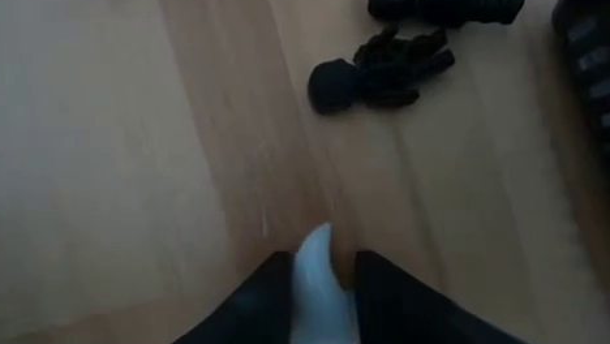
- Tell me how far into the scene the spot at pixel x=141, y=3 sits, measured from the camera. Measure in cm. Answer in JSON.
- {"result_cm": 10.1}
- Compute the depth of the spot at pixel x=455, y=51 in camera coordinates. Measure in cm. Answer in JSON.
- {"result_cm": 10.4}
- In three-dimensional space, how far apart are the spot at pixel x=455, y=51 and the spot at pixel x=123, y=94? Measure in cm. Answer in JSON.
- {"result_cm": 8.0}
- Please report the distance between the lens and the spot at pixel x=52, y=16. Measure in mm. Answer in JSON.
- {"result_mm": 100}
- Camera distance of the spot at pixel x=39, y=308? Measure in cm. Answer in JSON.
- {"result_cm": 9.9}
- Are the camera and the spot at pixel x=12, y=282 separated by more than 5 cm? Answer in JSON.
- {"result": true}
